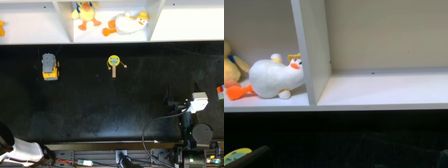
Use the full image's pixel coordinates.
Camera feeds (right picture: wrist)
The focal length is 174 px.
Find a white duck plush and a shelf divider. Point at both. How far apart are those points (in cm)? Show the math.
White duck plush: at (274, 77), depth ≈ 32.3 cm
Shelf divider: at (311, 53), depth ≈ 30.5 cm
Gap in the image plane ≈ 8.4 cm
Depth gap = 32.3 - 30.5 = 1.8 cm
Straight-line distance = √(gap in the image plane² + depth gap²) = √(8.4² + 1.8²) = 8.6 cm
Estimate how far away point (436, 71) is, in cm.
44.7
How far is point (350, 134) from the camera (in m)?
0.35
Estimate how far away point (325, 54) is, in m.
0.40
